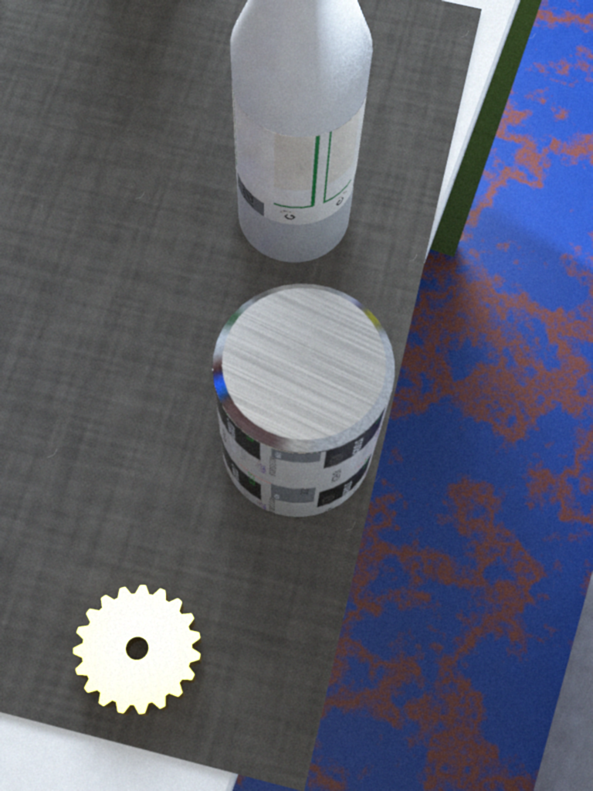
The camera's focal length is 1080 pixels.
Q: What's the distance from my viewpoint to the can @ [301, 396], in mm? Use a full sentence.
A: The picture puts the can @ [301, 396] at a depth of 428mm.
Q: What's the distance from my viewpoint to the gear @ [117, 641], in mm? Use a full sentence.
A: The picture puts the gear @ [117, 641] at a depth of 486mm.
Q: What's the distance from my viewpoint to the spot at pixel [407, 712], in mm? Use a full sentence.
A: The picture puts the spot at pixel [407, 712] at a depth of 1281mm.
Q: What's the distance from my viewpoint to the spot at pixel [151, 642], in mm? Use a full sentence.
A: The picture puts the spot at pixel [151, 642] at a depth of 486mm.
Q: What's the distance from my viewpoint to the spot at pixel [238, 302], in mm? Use a full sentence.
A: The picture puts the spot at pixel [238, 302] at a depth of 564mm.
Q: What's the distance from my viewpoint to the spot at pixel [344, 27], in mm? Use a full sentence.
A: The picture puts the spot at pixel [344, 27] at a depth of 426mm.
Q: Is the spot at pixel [255, 437] nearer to the point the photo was taken from than the spot at pixel [365, 162]?
A: yep
Q: Tell me the distance from the camera to the spot at pixel [366, 454]. In mm, please. Use a full sentence.
A: The camera sees the spot at pixel [366, 454] at a depth of 472mm.
